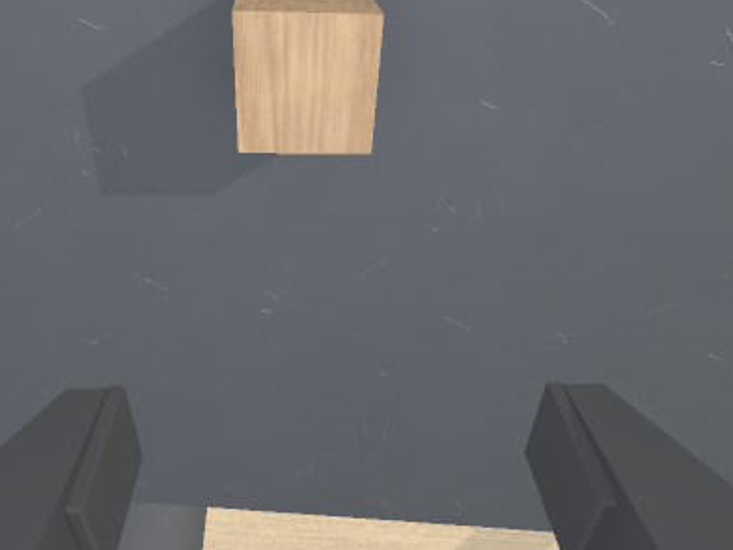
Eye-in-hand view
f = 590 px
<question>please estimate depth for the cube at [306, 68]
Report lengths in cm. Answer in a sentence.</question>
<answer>Seen from the camera, the cube at [306, 68] lies at a depth of 21.3 centimetres.</answer>
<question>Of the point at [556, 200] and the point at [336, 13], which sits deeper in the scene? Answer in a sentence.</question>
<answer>Comparing the point at [556, 200] with the point at [336, 13], the object at greater depth is the point at [556, 200].</answer>
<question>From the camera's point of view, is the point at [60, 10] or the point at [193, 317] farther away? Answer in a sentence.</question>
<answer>Between the point at [193, 317] and the point at [60, 10], the greater distance from the camera belongs to the point at [193, 317].</answer>
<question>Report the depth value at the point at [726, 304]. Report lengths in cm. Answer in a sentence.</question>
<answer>The z-distance from the camera to the point at [726, 304] is 38.8 centimetres.</answer>
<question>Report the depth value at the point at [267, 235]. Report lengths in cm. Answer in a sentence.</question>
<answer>From the look of it, the point at [267, 235] is 31.5 centimetres from the camera.</answer>
